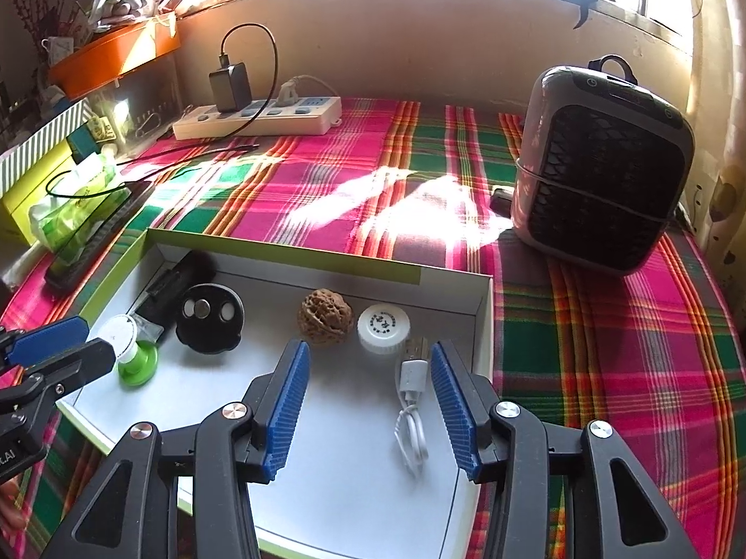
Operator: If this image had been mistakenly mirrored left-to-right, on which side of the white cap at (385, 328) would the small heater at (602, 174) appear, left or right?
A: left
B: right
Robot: A: left
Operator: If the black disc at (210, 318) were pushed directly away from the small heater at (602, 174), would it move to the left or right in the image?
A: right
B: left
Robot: B: left
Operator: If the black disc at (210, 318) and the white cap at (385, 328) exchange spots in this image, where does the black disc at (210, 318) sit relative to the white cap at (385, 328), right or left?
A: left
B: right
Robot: B: right
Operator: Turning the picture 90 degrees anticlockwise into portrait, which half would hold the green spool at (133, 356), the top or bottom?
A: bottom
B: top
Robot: A: bottom
